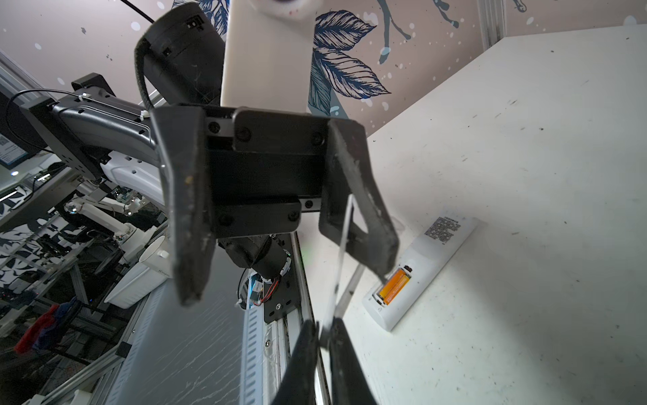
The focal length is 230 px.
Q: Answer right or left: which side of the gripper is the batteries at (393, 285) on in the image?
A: Right
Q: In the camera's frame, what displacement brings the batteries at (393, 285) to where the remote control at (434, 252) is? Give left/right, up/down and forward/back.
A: Right: 5.2 cm, then up: 4.0 cm, then forward: 0.0 cm
